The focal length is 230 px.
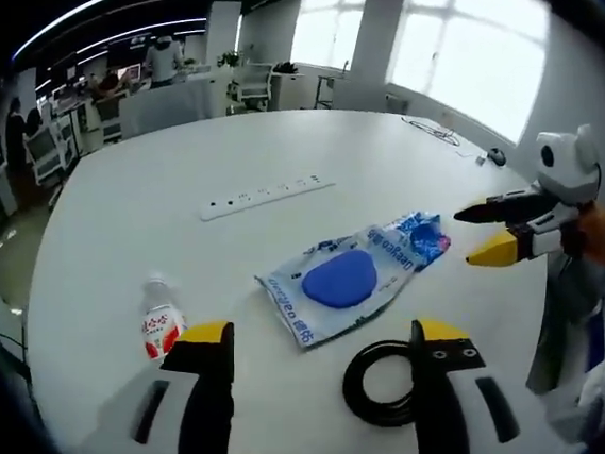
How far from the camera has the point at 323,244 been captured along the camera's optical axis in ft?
1.11

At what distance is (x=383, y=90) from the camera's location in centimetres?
142.9

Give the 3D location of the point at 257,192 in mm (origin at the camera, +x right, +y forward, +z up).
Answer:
(-88, 428, 66)

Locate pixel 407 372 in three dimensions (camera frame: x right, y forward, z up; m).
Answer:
(0.121, 0.204, -0.175)

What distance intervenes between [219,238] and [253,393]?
22.8cm

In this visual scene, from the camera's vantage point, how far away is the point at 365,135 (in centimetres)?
79.1

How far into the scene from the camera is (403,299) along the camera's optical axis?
28.4 centimetres

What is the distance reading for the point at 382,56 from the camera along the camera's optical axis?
2070 mm

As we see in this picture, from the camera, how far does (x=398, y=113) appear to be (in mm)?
2093

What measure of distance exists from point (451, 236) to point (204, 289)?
18.37 inches

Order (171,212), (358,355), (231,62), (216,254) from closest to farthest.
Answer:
(358,355), (216,254), (171,212), (231,62)

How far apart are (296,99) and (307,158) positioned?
9.913ft

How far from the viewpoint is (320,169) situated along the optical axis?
0.53 metres

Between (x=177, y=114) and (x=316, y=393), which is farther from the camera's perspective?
(x=177, y=114)

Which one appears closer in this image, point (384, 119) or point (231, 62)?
point (384, 119)

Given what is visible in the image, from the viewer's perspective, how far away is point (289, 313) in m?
0.24

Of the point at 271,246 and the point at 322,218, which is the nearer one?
the point at 271,246

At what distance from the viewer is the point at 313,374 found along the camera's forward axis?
203 millimetres

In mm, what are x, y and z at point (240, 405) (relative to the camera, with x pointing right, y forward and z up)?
(-68, 168, -180)

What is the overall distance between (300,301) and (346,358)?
8.9 centimetres

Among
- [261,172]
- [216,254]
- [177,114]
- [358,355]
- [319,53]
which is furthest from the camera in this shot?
[319,53]

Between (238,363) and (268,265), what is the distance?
14.2cm

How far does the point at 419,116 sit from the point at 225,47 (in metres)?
4.91
